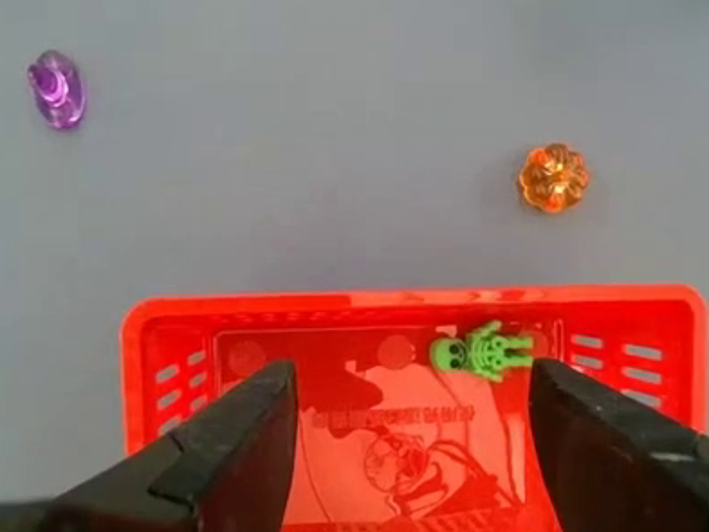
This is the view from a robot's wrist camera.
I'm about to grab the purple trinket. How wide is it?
Looks like 15 millimetres.

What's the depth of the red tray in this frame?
206 millimetres or so.

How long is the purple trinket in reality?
Estimated 23 millimetres.

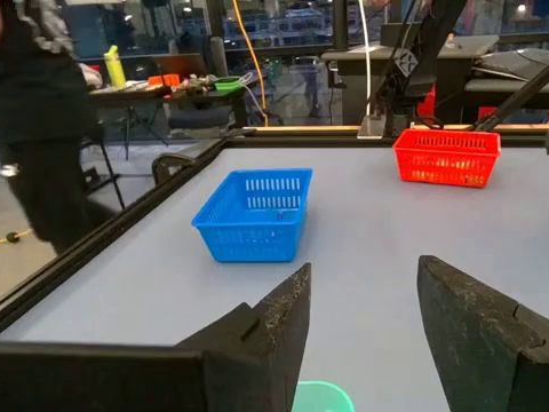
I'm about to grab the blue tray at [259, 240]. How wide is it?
Looks like 117 millimetres.

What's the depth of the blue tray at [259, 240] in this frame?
385 millimetres or so.

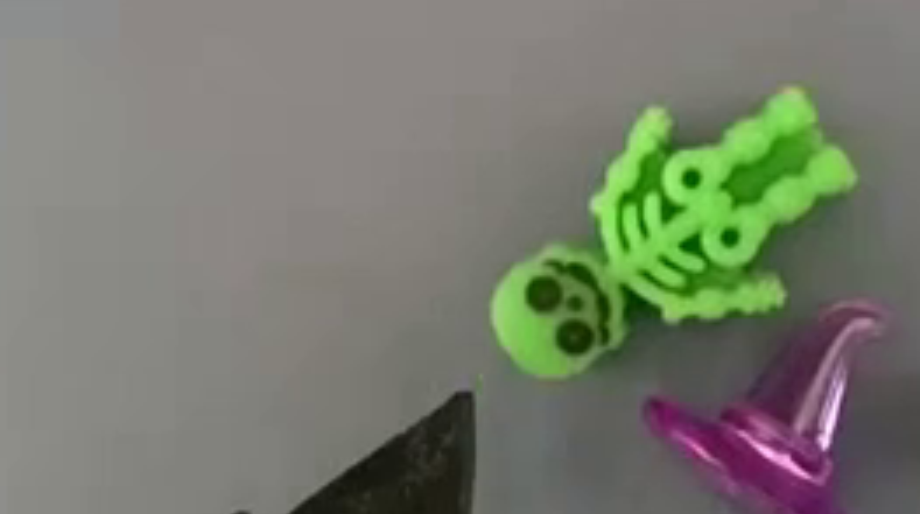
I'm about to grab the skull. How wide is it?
Looks like 11 millimetres.

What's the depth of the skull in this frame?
100 millimetres or so.

